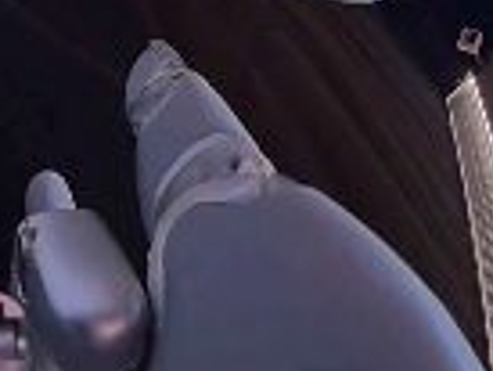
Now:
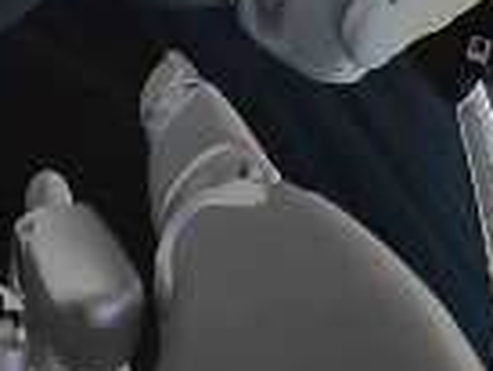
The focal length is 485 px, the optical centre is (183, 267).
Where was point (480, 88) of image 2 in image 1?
[470, 79]
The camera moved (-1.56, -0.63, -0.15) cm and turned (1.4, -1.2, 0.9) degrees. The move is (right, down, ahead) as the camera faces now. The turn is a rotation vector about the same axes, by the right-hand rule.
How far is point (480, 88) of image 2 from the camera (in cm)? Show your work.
In image 1: (470, 79)
Lens distortion: too large to triangulate
Depth by eye ≈ 260.6 cm
